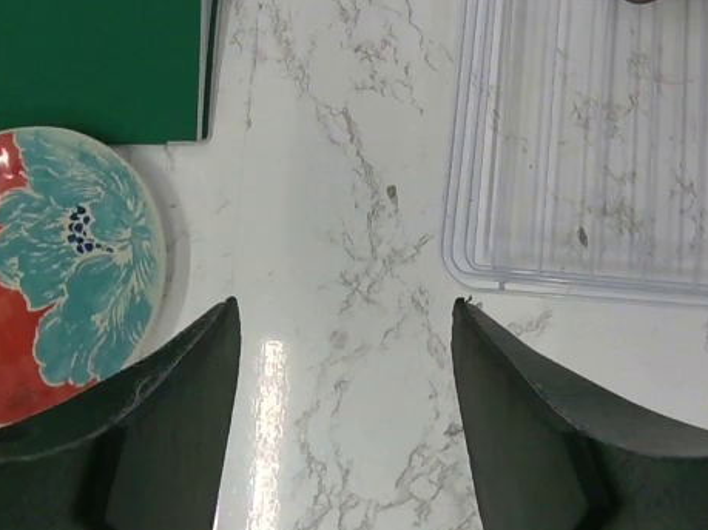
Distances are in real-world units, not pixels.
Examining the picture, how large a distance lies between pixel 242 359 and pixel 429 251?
0.493 ft

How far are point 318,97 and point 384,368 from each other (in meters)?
0.199

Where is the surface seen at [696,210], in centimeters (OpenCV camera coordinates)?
(21.9, -3.5, 38.2)

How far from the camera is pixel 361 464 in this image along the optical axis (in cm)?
40.5

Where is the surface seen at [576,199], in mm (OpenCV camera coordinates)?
(147, -43, 396)

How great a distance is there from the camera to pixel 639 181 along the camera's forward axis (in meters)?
0.390

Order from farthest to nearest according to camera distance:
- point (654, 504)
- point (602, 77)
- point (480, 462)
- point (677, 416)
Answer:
point (602, 77)
point (677, 416)
point (480, 462)
point (654, 504)

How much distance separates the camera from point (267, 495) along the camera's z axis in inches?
16.33

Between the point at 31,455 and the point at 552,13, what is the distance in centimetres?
43.5

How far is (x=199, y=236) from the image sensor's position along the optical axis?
442 millimetres

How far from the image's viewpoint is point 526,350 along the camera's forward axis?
110mm

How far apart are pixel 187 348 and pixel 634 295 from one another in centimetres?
34.3

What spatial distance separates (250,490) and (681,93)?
1.286 ft

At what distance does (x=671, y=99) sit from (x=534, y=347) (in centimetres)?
18.7

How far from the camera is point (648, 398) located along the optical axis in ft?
1.236

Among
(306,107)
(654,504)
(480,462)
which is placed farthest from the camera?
(306,107)

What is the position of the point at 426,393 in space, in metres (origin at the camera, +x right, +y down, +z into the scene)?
(0.048, 0.084, 0.402)

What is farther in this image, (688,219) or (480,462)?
(688,219)

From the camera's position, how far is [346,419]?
16.13 inches

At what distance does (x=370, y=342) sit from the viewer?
1.351ft

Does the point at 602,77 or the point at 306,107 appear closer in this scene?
the point at 602,77

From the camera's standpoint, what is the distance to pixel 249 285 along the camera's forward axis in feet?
1.416
